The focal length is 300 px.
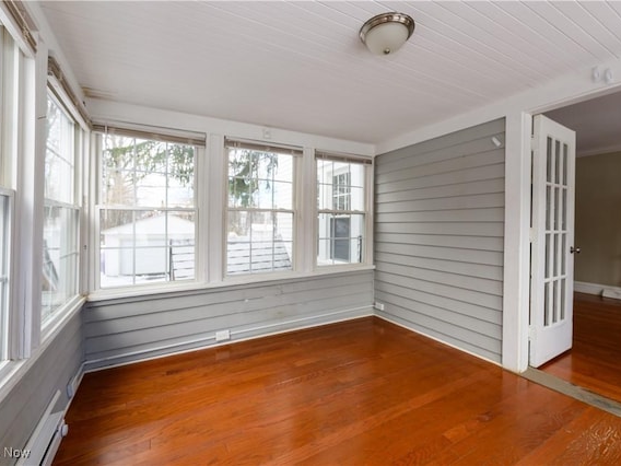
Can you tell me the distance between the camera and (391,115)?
3.00 metres

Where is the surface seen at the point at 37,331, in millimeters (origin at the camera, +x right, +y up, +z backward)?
(-1350, -491, -1532)

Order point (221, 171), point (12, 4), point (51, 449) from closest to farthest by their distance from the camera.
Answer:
point (12, 4), point (51, 449), point (221, 171)

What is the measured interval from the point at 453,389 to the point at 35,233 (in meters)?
2.82

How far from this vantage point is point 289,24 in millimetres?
1662

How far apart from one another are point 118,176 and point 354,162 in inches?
104

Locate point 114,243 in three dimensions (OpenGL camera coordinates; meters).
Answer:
(-1.76, -0.09, -2.75)

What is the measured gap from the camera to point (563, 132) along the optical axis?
270 centimetres

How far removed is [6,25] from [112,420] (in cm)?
215

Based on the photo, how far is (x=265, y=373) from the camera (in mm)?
2552

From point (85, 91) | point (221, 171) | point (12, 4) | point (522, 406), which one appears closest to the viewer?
point (12, 4)

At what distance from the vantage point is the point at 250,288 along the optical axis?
3285 millimetres

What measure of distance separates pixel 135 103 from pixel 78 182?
84 centimetres

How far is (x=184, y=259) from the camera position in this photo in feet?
9.97

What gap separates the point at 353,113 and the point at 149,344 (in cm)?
292

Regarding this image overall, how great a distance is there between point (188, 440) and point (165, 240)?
1772 millimetres

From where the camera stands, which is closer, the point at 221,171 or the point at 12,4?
the point at 12,4

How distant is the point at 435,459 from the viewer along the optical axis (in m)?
1.58

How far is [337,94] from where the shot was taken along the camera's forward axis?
253 centimetres

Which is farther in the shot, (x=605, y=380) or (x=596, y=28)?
(x=605, y=380)

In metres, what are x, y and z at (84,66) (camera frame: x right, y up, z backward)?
(-1.55, 1.15, -2.11)

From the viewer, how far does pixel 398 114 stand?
9.73 ft

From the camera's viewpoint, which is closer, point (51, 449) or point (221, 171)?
point (51, 449)
